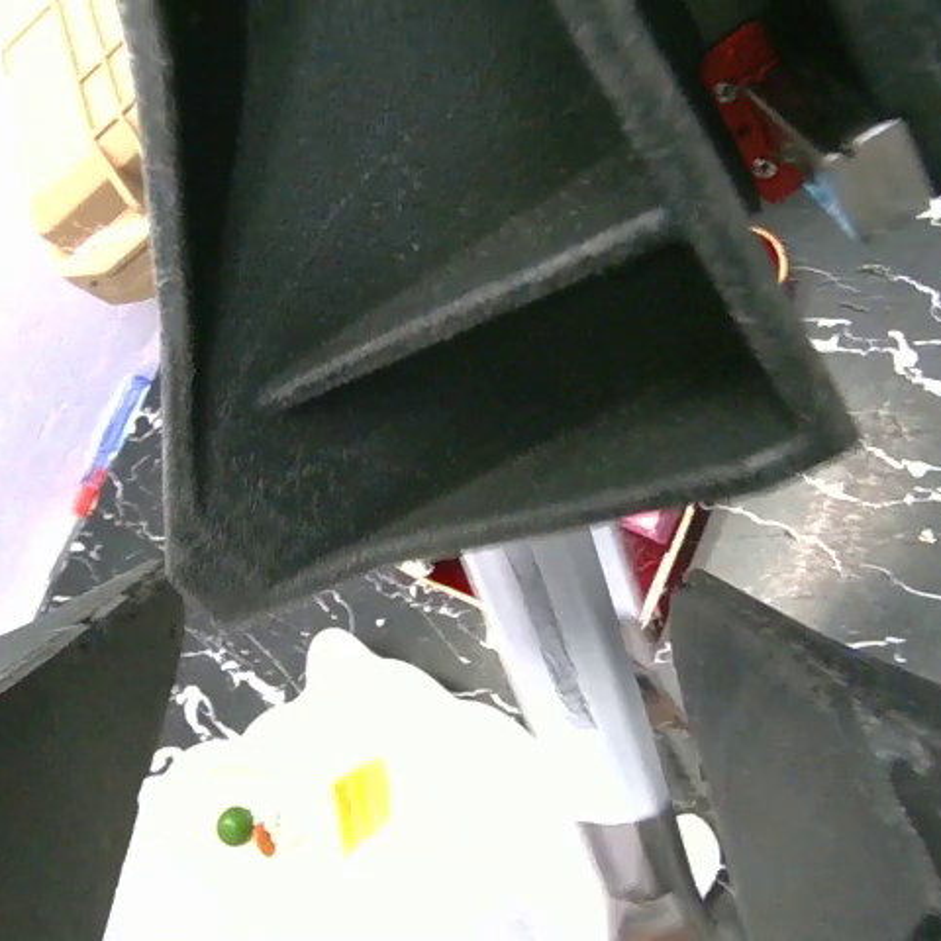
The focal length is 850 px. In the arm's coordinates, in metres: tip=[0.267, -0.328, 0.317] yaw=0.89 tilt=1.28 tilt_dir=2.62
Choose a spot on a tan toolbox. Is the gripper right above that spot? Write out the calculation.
Tan toolbox: pixel (63, 49)
Spot straight below the gripper: (731, 715)
Error right in the image ≈ -0.262 m
Error up in the image ≈ 0.333 m
Image right, in the arm's axes = (cos(yaw), sin(yaw)) = (cos(0.89), sin(0.89)) = (0.629, 0.777)
Image up, in the arm's axes = (-sin(yaw), cos(yaw)) = (-0.777, 0.629)
Move = error right × image right + error up × image up = -0.262 × (0.629, 0.777) + 0.333 × (-0.777, 0.629) = (-0.424, 0.006) m
Goal = tip + move = (0.267, -0.328) + (-0.424, 0.006) = (-0.157, -0.322) m
Distance to move = √((-0.424)² + 0.006²) = 0.424 m
Lined up (within 0.02 m)? 0.424 ≥ 0.02, so no
